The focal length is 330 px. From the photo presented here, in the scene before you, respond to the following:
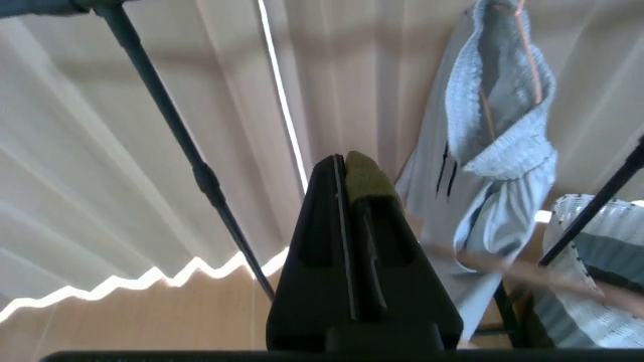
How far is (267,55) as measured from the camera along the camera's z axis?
0.60 metres

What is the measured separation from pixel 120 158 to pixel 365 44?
2.074ft

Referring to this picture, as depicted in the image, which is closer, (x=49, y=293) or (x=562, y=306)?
(x=562, y=306)

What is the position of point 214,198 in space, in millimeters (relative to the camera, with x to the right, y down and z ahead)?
(-188, 31, 566)

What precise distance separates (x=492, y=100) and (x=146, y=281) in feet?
4.69

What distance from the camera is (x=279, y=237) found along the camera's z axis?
125.2 centimetres

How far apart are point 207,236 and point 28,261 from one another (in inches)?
23.83

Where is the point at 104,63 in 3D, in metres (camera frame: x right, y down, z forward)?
(-0.412, -0.219, 0.605)

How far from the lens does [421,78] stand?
0.72 meters

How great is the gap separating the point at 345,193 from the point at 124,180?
974mm

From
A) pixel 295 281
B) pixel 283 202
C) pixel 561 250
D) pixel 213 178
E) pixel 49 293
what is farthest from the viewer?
pixel 49 293

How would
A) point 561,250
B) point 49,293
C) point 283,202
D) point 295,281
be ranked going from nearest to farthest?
point 295,281, point 561,250, point 283,202, point 49,293

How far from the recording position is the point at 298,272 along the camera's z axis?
0.08 metres

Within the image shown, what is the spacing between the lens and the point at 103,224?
99.8cm

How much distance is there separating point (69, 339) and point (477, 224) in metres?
1.58

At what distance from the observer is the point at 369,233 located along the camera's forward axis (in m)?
0.09

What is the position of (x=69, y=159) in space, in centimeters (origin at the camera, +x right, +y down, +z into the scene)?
(-63.2, -5.2, 80.1)

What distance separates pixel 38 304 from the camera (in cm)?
133.3

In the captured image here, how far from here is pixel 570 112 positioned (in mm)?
814

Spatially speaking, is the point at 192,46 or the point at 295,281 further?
the point at 192,46

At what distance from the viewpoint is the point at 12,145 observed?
0.72 metres

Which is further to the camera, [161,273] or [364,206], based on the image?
[161,273]

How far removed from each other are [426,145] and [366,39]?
0.28 m
